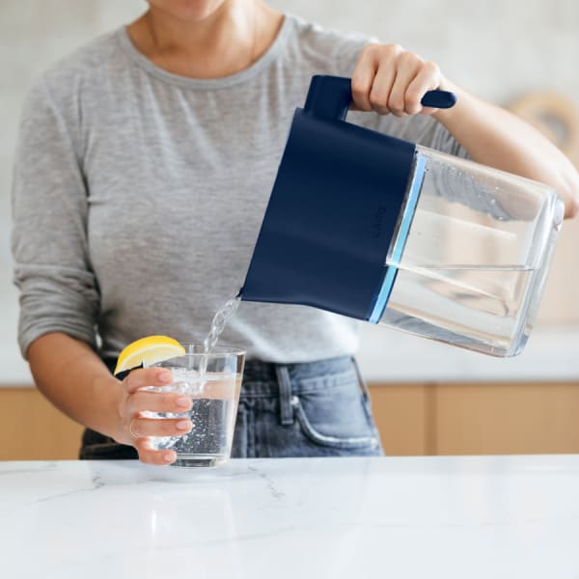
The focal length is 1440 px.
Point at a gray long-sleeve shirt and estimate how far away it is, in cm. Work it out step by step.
Location: (167, 194)
Edge pixels: (16, 283), (364, 43)
Size in the image = sqrt((364 - 16)**2 + (283 - 43)**2) = 423 px
Real size ~ 45.0 cm
Depth = focal length * real size / size in the image = 1440 * 45.0 / 423 = 153.2 cm
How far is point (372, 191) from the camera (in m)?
1.190
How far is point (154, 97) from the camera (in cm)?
154.9
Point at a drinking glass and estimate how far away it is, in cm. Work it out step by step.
Location: (206, 403)
Edge pixels: (194, 466), (214, 346)
Size in the image = sqrt((214 - 194)**2 + (466 - 346)**2) = 122 px
Real size ~ 10.5 cm
Depth = focal length * real size / size in the image = 1440 * 10.5 / 122 = 123.9 cm
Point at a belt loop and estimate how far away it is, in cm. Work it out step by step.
Location: (285, 395)
Edge pixels: (282, 365), (288, 424)
Size in the image = sqrt((288 - 282)**2 + (424 - 365)**2) = 59 px
Real size ~ 6.2 cm
Depth = focal length * real size / size in the image = 1440 * 6.2 / 59 = 151.3 cm
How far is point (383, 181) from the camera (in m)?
1.192
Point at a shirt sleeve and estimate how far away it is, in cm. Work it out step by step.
Location: (50, 228)
Edge pixels: (41, 79), (58, 330)
Size in the image = sqrt((58 - 41)**2 + (330 - 79)**2) = 252 px
Real size ~ 26.9 cm
Depth = focal length * real size / size in the image = 1440 * 26.9 / 252 = 153.7 cm
